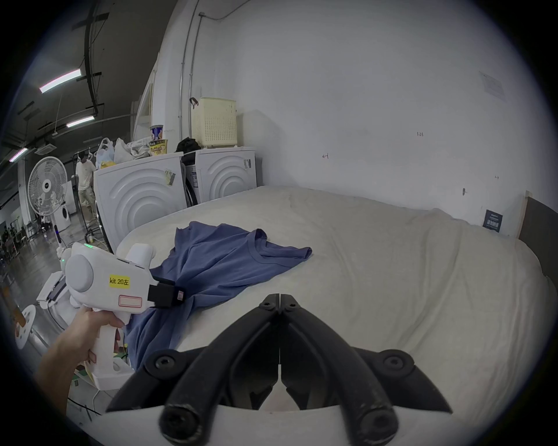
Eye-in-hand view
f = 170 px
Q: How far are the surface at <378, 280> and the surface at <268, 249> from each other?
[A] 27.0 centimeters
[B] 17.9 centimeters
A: [A]
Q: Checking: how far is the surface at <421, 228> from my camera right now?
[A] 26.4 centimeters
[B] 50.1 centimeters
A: [B]
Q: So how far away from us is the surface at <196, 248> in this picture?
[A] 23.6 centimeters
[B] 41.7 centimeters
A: [B]
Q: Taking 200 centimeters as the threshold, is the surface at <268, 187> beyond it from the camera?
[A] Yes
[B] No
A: [B]
